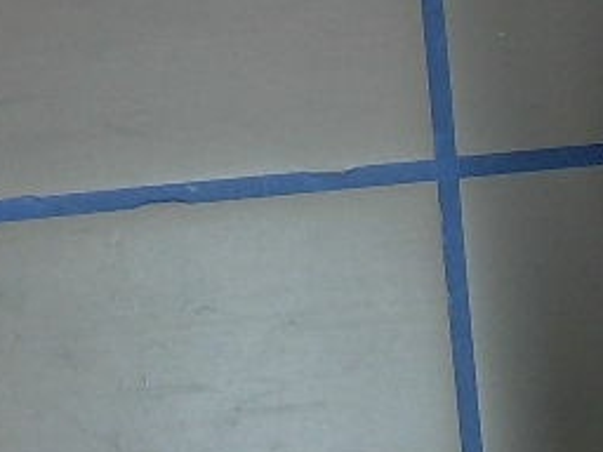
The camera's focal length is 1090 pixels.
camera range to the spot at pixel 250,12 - 50.4 cm
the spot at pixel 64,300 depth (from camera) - 52.8 cm
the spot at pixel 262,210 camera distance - 51.1 cm
